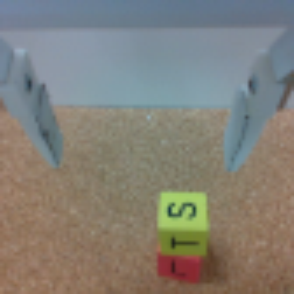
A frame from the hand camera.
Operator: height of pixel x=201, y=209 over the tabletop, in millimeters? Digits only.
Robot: 71
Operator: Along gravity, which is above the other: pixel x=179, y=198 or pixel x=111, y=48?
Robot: pixel x=179, y=198
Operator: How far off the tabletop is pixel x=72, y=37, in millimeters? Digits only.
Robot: 23
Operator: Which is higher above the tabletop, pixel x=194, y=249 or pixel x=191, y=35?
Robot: pixel x=194, y=249
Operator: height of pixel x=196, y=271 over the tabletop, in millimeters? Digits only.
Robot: 19
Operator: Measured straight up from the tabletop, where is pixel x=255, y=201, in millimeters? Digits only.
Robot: 0
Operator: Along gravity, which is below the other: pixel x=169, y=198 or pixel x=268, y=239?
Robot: pixel x=268, y=239
